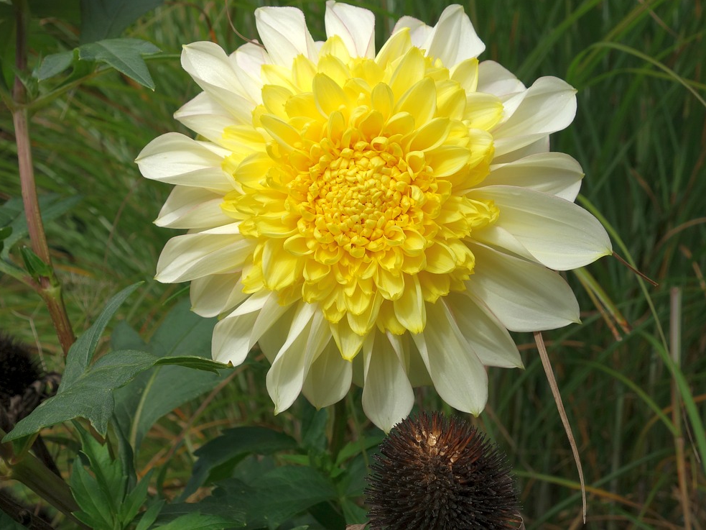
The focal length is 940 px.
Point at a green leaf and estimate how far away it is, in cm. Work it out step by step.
Position in the image: (99, 391)
Edge pixels: (3, 439), (211, 359)
Span in the image = √((211 - 3)² + (439 - 359)²) = 223 px
Physical span ≈ 4.5 cm
Distance = focal length × physical span / span in the image = 940 × 4.5 / 223 = 19.0 cm
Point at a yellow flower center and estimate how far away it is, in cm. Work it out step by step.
Position in the image: (363, 185)
Edge pixels: (344, 356), (404, 30)
Span in the image = √((404 - 344)² + (356 - 30)²) = 331 px
Physical span ≈ 8.1 cm
Distance = focal length × physical span / span in the image = 940 × 8.1 / 331 = 23.0 cm
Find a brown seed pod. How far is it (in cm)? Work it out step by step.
Position in the image: (439, 480)
Edge pixels: (371, 470), (515, 490)
Span in the image = √((515 - 371)² + (490 - 470)²) = 145 px
Physical span ≈ 3.1 cm
Distance = focal length × physical span / span in the image = 940 × 3.1 / 145 = 20.1 cm
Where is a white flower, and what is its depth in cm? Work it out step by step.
Position in the image: (372, 208)
Edge pixels: (159, 138), (578, 307)
Span in the image = √((578 - 159)² + (307 - 138)²) = 452 px
Physical span ≈ 11.0 cm
Distance = focal length × physical span / span in the image = 940 × 11.0 / 452 = 22.9 cm
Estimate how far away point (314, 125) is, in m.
0.23
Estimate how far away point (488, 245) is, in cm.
23.0
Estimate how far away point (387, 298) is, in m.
0.22
